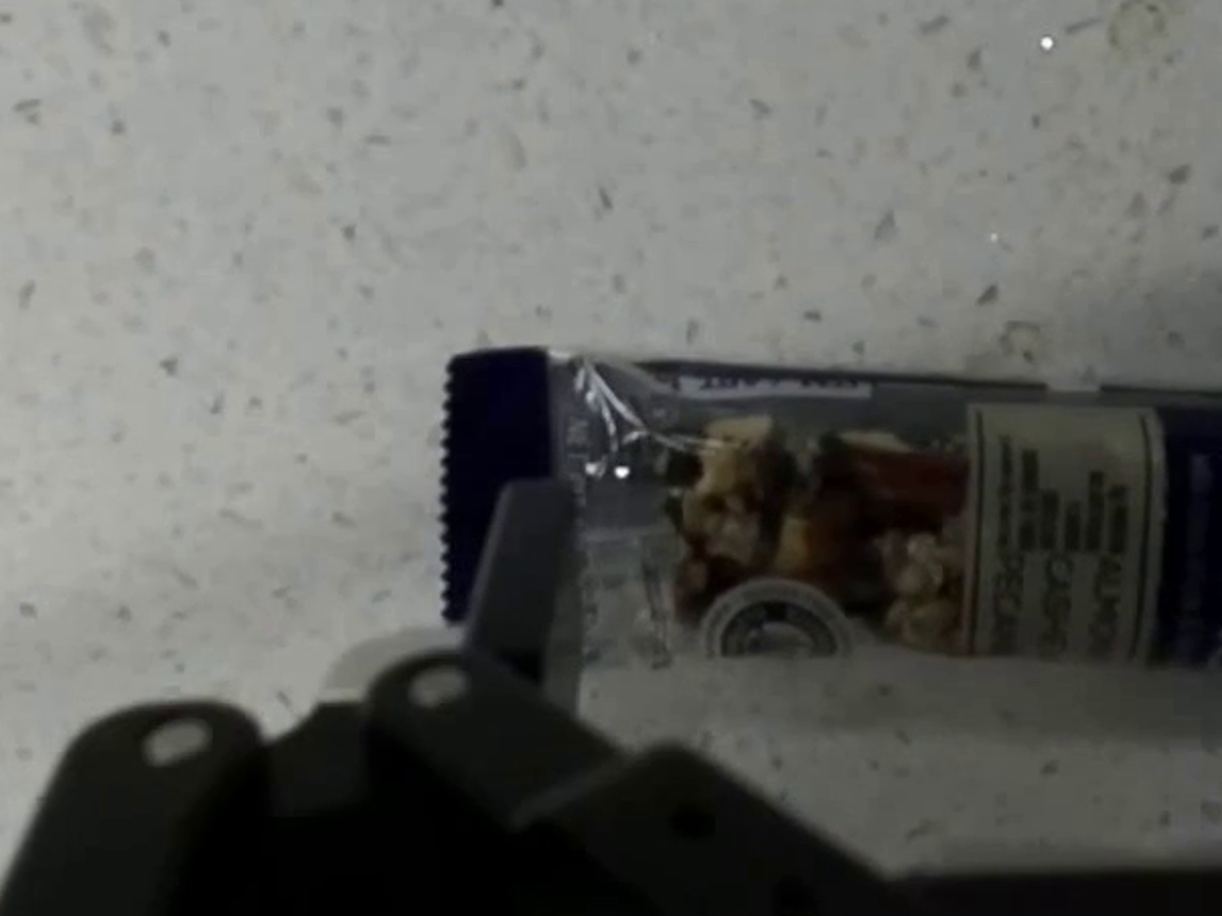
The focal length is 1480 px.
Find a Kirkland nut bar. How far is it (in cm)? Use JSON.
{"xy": [831, 513], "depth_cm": 18.6}
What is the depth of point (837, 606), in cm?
18.7
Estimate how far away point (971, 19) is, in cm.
18.6
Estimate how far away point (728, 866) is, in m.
0.086
